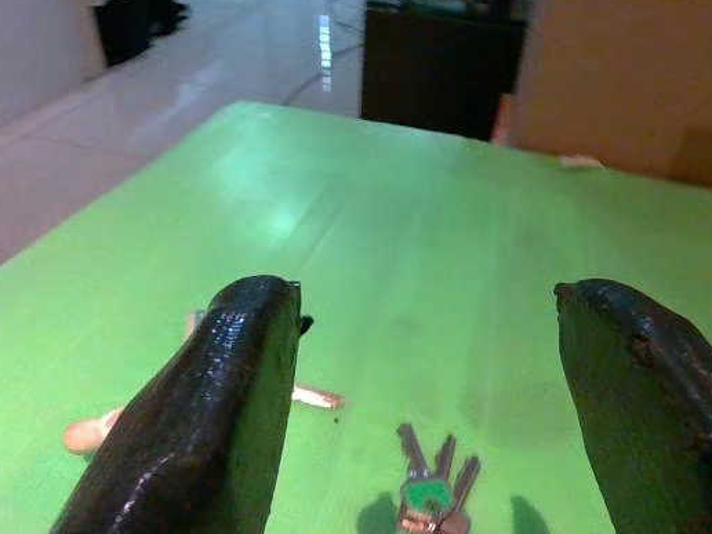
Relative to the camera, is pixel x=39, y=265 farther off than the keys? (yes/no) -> yes
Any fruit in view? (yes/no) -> no
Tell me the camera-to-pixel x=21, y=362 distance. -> approximately 11.1 inches
